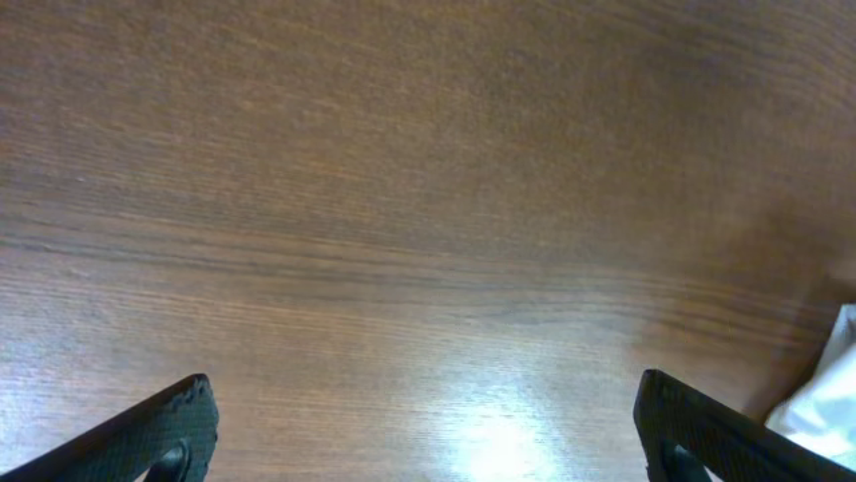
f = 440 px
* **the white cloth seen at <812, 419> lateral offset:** 305 millimetres right
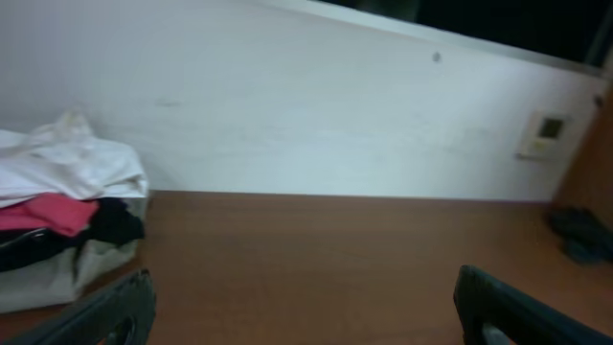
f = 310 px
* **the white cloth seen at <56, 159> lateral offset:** 303 millimetres left
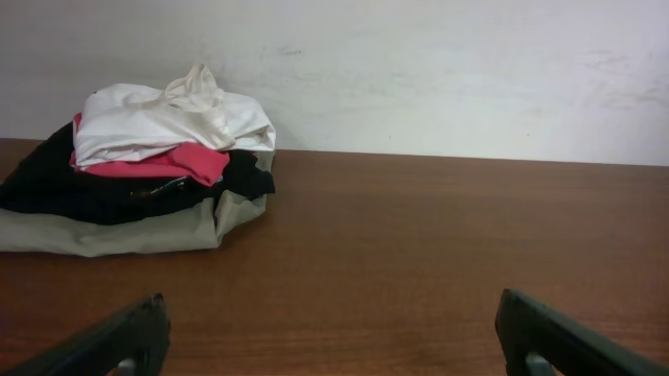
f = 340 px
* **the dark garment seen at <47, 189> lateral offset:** 307 millimetres left
